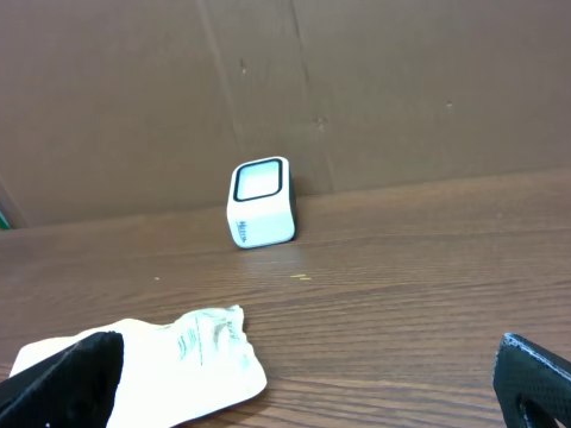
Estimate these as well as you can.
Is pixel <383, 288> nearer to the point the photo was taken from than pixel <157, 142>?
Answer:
yes
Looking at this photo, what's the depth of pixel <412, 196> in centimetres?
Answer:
57.1
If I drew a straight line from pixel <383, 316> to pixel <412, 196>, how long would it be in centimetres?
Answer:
26.1
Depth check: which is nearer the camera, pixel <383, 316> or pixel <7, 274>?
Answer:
pixel <383, 316>
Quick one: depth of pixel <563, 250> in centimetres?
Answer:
37.8
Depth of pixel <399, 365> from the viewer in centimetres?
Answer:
30.8
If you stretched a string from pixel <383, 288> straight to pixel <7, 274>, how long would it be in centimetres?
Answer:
65.8
